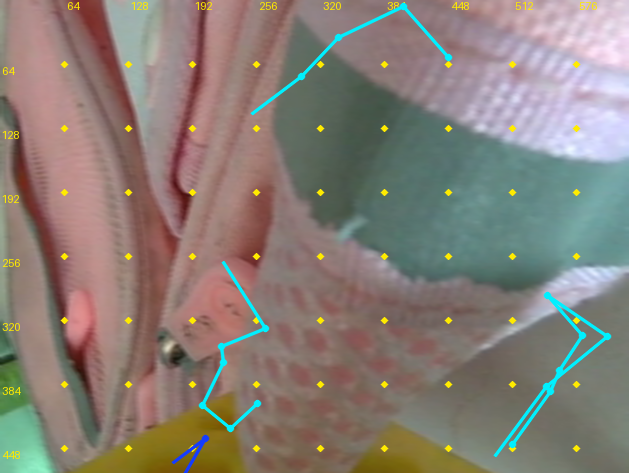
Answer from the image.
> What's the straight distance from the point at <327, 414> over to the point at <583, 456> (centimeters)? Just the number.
17.8
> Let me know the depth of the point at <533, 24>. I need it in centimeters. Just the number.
5.0
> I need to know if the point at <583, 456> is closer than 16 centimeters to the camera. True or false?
false
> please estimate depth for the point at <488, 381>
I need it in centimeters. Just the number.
22.7
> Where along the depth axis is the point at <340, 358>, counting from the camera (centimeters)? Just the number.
6.3
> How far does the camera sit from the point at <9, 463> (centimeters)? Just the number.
60.8
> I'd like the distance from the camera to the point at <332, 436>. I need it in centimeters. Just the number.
6.5
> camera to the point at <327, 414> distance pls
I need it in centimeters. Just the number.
6.5
